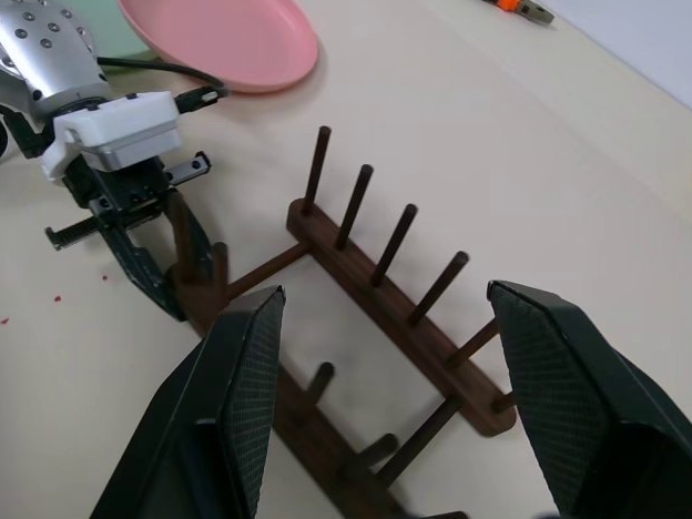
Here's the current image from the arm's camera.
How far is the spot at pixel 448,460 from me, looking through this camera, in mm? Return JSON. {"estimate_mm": 261}
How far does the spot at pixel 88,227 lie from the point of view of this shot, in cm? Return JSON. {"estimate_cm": 25.5}
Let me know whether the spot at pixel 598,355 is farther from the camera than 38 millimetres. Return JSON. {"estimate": true}
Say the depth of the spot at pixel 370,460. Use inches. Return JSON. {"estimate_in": 9.6}
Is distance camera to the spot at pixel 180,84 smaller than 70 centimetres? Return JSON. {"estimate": true}
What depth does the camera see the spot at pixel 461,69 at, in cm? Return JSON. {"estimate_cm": 47.7}
